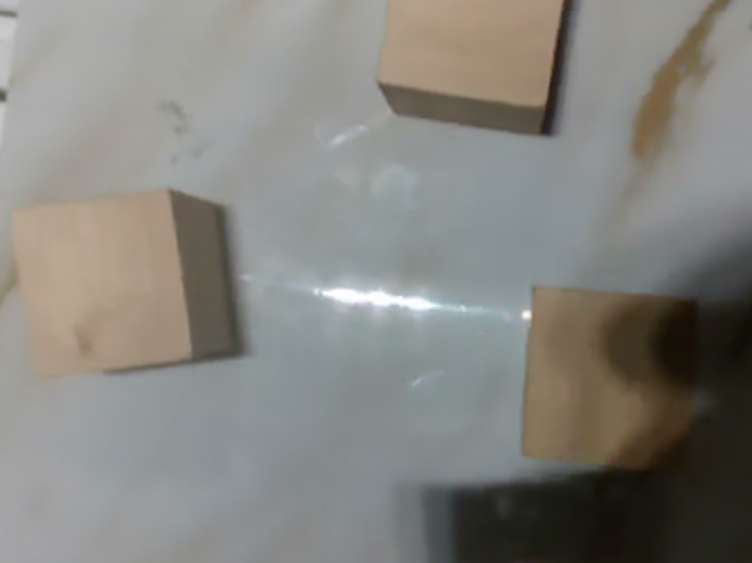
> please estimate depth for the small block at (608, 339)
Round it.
29cm
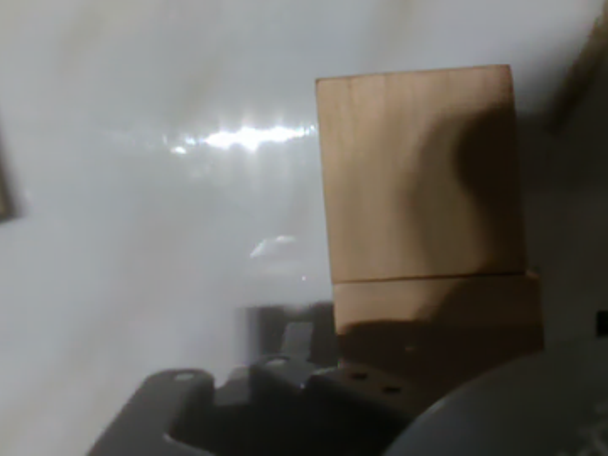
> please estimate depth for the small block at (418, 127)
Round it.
18cm
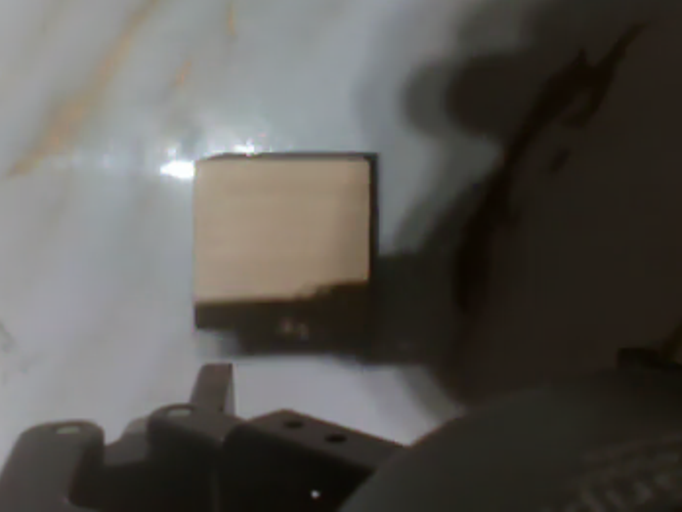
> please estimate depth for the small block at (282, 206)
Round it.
25cm
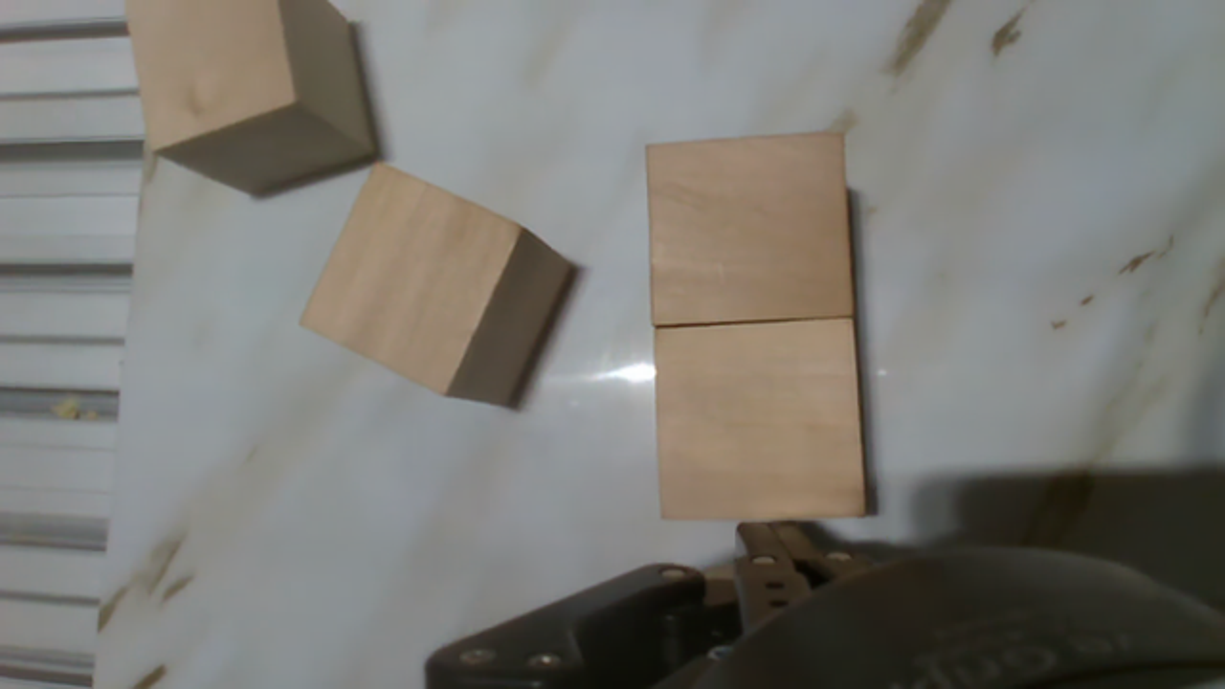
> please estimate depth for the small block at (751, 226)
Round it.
22cm
